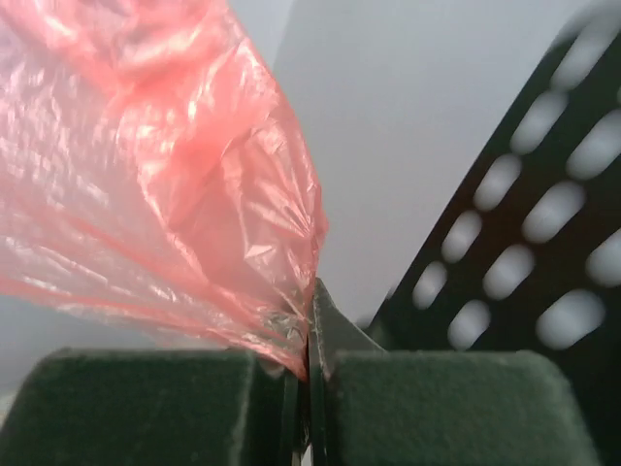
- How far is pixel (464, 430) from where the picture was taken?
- 30 mm
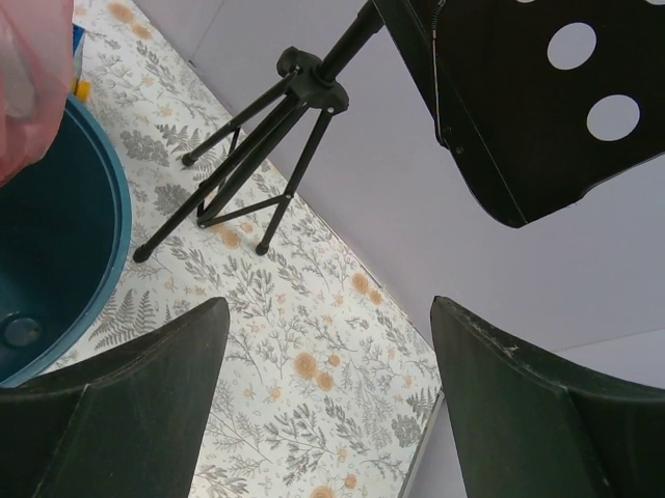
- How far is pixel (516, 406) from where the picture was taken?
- 82 mm
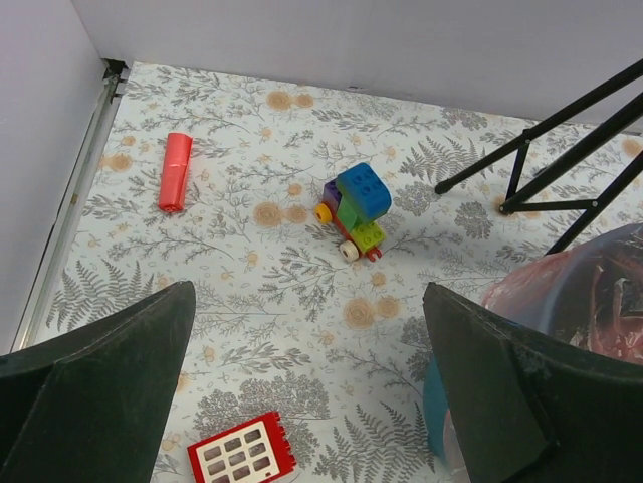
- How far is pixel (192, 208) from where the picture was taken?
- 539 mm
